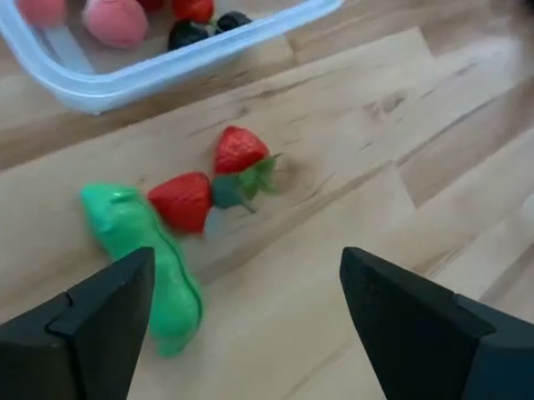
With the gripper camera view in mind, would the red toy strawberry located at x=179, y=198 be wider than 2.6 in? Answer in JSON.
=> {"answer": false}
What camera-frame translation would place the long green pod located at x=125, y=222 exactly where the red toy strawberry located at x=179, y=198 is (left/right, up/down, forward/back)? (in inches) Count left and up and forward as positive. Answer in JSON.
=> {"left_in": -0.9, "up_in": 0.5, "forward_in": 0.6}
